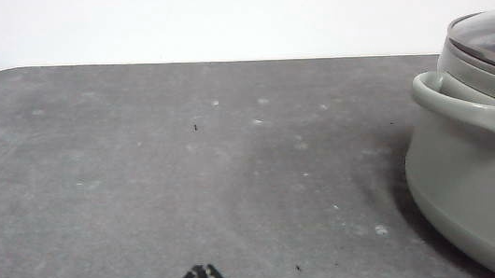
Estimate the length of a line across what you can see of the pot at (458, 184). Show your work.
Physical size ~ 16.7 cm
Edge pixels: (450, 23), (450, 242)
Size in pixels = 242 - 23 = 219 px
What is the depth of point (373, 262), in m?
0.32
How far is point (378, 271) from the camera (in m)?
0.31
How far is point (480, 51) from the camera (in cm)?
26.5
